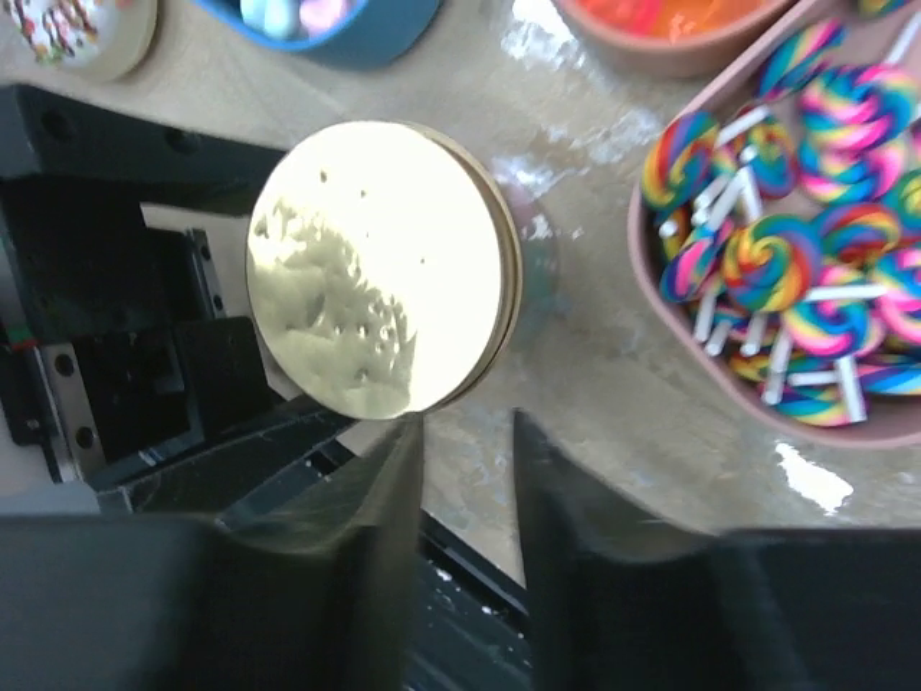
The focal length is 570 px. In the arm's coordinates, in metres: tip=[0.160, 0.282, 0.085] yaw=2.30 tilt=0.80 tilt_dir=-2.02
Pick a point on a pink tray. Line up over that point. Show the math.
Pink tray: pixel (894, 425)
Where the gripper would land: (539, 374)
Offset right in the picture ~ 0.103 m
Offset up in the picture ~ 0.002 m
Picture right, in the arm's axes = (cos(yaw), sin(yaw)) = (cos(2.30), sin(2.30)) = (-0.666, 0.746)
Picture up, in the arm's axes = (-sin(yaw), cos(yaw)) = (-0.746, -0.666)
Move = offset right * picture right + offset up * picture up = 0.103 * (-0.666, 0.746) + 0.002 * (-0.746, -0.666) = (-0.070, 0.076) m
New position = tip + move = (0.160, 0.282) + (-0.070, 0.076) = (0.090, 0.358) m
Distance to move = sqrt((-0.070)**2 + 0.076**2) = 0.103 m
Lined up before moving (within 0.02 m)? 0.103 >= 0.02, so no
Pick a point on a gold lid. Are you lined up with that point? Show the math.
Gold lid: pixel (376, 262)
Where the gripper would land: (539, 374)
Offset right in the picture ~ -0.028 m
Offset up in the picture ~ 0.041 m
Picture right, in the arm's axes = (cos(yaw), sin(yaw)) = (cos(2.30), sin(2.30)) = (-0.666, 0.746)
Picture up, in the arm's axes = (-sin(yaw), cos(yaw)) = (-0.746, -0.666)
Move = offset right * picture right + offset up * picture up = -0.028 * (-0.666, 0.746) + 0.041 * (-0.746, -0.666) = (-0.012, -0.048) m
New position = tip + move = (0.160, 0.282) + (-0.012, -0.048) = (0.148, 0.234) m
Distance to move = sqrt((-0.012)**2 + (-0.048)**2) = 0.049 m
Lined up (within 0.02 m)? 0.049 >= 0.02, so no
